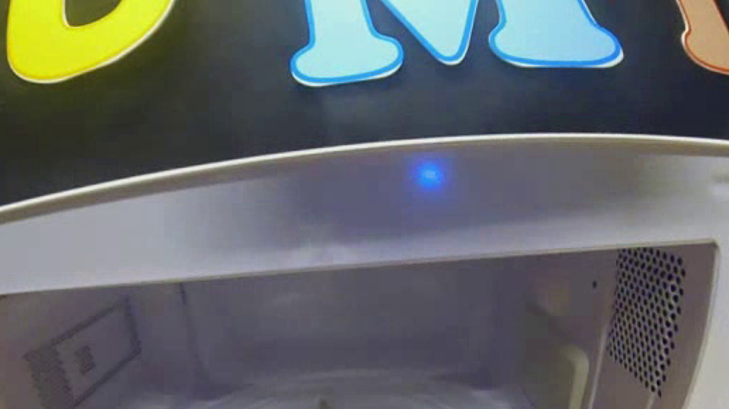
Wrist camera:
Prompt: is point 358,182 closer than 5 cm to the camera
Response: No

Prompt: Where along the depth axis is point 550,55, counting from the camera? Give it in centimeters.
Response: 41.3 cm

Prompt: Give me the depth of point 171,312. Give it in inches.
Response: 12.0 in

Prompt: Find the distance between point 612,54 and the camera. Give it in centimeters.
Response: 40.7 cm

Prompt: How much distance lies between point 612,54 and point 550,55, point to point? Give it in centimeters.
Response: 7.6 cm

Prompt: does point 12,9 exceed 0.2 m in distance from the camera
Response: Yes

